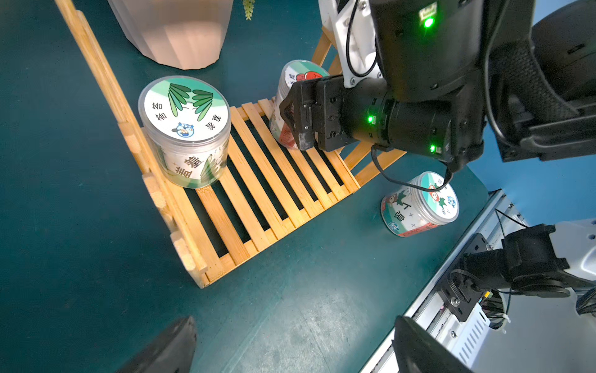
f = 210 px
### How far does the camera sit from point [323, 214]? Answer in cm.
The camera is 33.8 cm from point [323, 214].

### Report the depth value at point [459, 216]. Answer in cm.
46.1 cm or so.

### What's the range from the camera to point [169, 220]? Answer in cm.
Depth: 12.4 cm.

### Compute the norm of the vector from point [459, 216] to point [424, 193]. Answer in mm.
About 233 mm apart.

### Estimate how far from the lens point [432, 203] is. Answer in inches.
Looks like 12.2 in.

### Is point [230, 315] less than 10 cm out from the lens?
no

